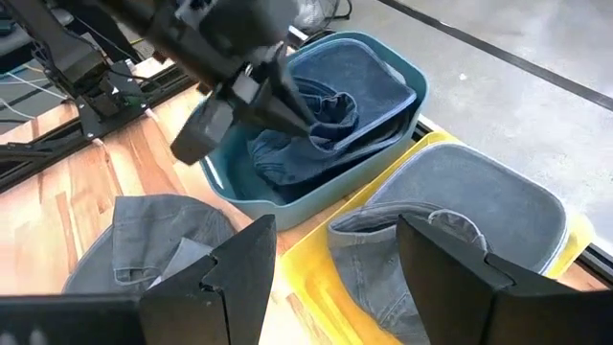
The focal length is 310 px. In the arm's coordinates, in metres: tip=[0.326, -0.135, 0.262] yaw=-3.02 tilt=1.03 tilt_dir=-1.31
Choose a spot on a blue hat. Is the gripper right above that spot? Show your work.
Blue hat: at (356, 79)
Where the gripper would land: below the picture
Gap right in the picture ≈ 0.014 m
Gap up in the picture ≈ 0.299 m
Picture right, in the arm's axes = (cos(yaw), sin(yaw)) = (cos(-3.02), sin(-3.02)) = (-0.993, -0.121)
Picture up, in the arm's axes = (-sin(yaw), cos(yaw)) = (0.121, -0.993)
Move = gap right * picture right + gap up * picture up = 0.014 * (-0.993, -0.121) + 0.299 * (0.121, -0.993) = (0.022, -0.299) m
Target = tip + move = (0.326, -0.135) + (0.022, -0.299) = (0.348, -0.434) m
Length of the move = sqrt(0.022^2 + (-0.299)^2) = 0.300 m
Lined up (within 0.02 m)? 0.300 >= 0.02, so no
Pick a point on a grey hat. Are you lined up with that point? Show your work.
Grey hat: at (468, 200)
Where the gripper would land: below the picture
Gap right in the picture ≈ 0.112 m
Gap up in the picture ≈ 0.123 m
Picture right, in the arm's axes = (cos(yaw), sin(yaw)) = (cos(-3.02), sin(-3.02)) = (-0.993, -0.121)
Picture up, in the arm's axes = (-sin(yaw), cos(yaw)) = (0.121, -0.993)
Move = gap right * picture right + gap up * picture up = 0.112 * (-0.993, -0.121) + 0.123 * (0.121, -0.993) = (-0.096, -0.136) m
Target = tip + move = (0.326, -0.135) + (-0.096, -0.136) = (0.230, -0.271) m
Length of the move = sqrt((-0.096)^2 + (-0.136)^2) = 0.166 m
Lined up (within 0.02 m)? 0.166 >= 0.02, so no
